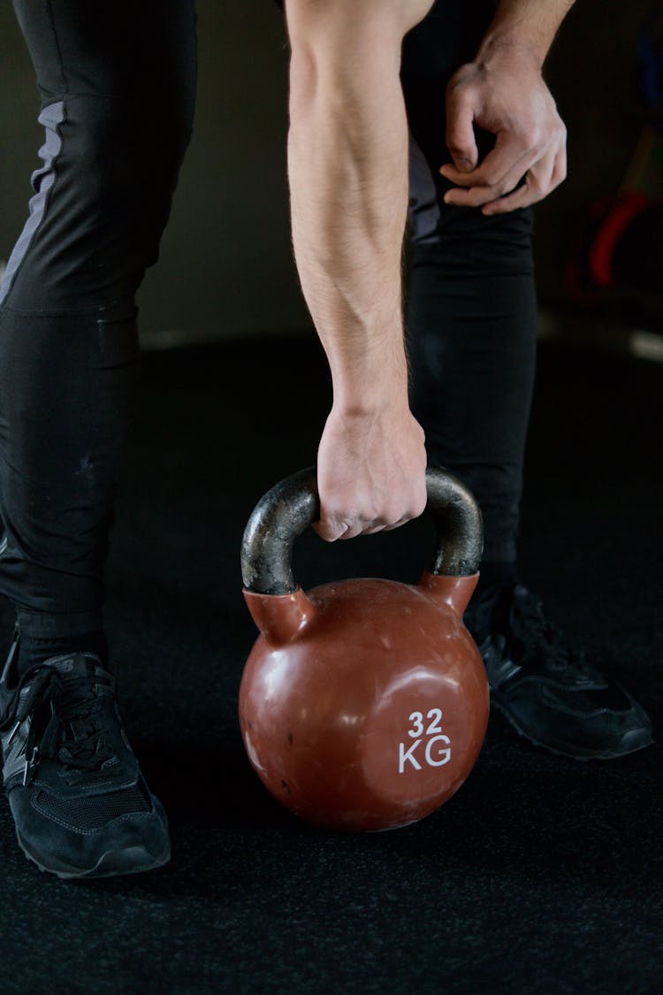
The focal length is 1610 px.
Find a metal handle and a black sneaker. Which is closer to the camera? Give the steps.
Metal handle: at (305, 510), depth ≈ 127.6 cm
Black sneaker: at (551, 682), depth ≈ 149.0 cm
Compare the depths: 127.6 < 149.0
Closer to the camera: metal handle
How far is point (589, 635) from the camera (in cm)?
170.0
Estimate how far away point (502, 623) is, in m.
1.54
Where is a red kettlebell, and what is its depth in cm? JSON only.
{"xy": [361, 670], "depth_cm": 125.4}
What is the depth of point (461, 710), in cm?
128.2
